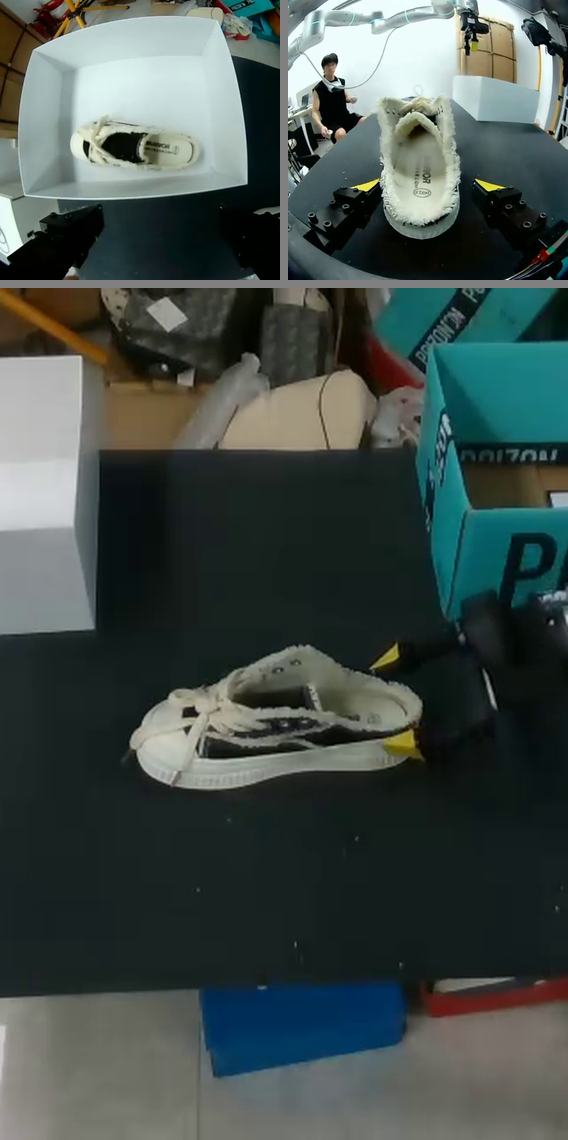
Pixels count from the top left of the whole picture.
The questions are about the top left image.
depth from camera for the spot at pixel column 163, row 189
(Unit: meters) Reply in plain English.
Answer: From the lens, the spot at pixel column 163, row 189 is about 0.231 m away.
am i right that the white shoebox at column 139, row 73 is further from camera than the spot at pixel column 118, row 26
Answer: Yes.
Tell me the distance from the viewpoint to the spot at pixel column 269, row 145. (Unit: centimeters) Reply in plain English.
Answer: The spot at pixel column 269, row 145 has a depth from the camera of 31.0 cm.
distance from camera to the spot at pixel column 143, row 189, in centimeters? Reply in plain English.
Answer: The spot at pixel column 143, row 189 lies at roughly 24.4 cm from the camera.
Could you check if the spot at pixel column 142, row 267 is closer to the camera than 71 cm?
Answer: Yes.
